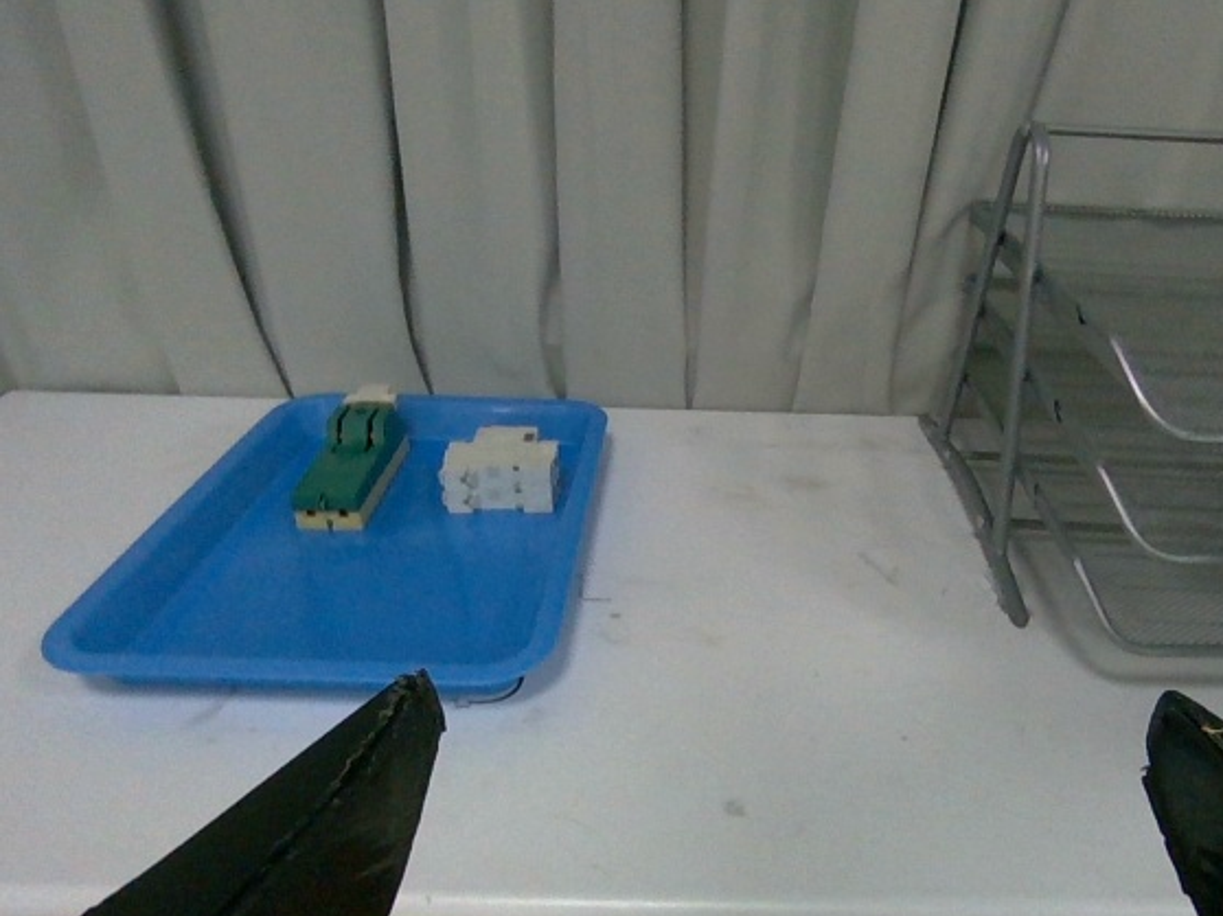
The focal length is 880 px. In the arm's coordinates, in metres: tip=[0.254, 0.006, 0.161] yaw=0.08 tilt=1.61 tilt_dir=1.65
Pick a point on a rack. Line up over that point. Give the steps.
Rack: at (1127, 371)
Going straight down, the gripper lands: below the image
Error right in the image ≈ 0.185 m
Error up in the image ≈ 0.293 m
Image right, in the arm's axes = (cos(yaw), sin(yaw)) = (cos(0.08), sin(0.08)) = (0.997, 0.080)
Image up, in the arm's axes = (-sin(yaw), cos(yaw)) = (-0.080, 0.997)
Move = error right · image right + error up · image up = 0.185 · (0.997, 0.080) + 0.293 · (-0.080, 0.997) = (0.161, 0.307) m
Goal = tip + move = (0.254, 0.006) + (0.161, 0.307) = (0.415, 0.313) m
Distance to move = √(0.161² + 0.307²) = 0.347 m
Lined up to begin with (within 0.02 m)? 0.347 ≥ 0.02, so no
